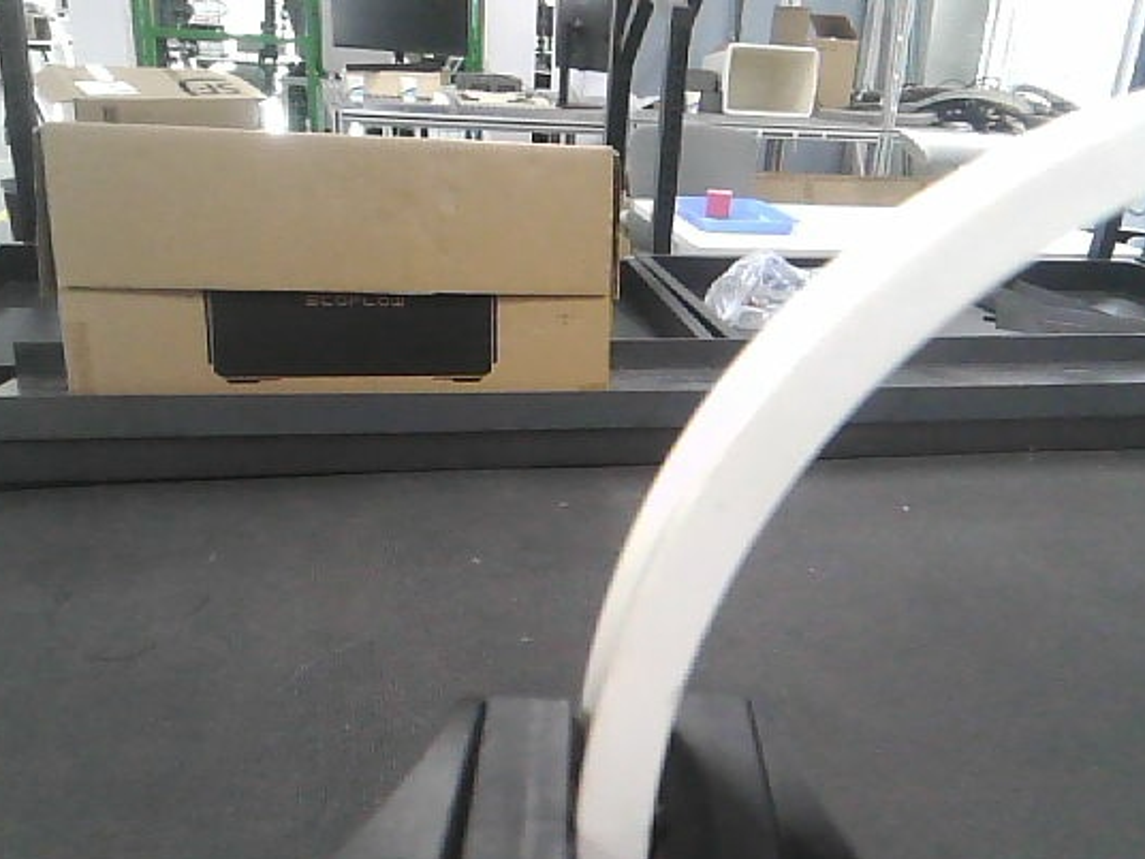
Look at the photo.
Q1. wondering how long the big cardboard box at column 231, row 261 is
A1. I'd say 45.2 cm.

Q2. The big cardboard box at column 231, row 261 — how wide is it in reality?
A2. I'd estimate 21.1 cm.

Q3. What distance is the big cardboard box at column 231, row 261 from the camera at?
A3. Estimated at 86.1 cm.

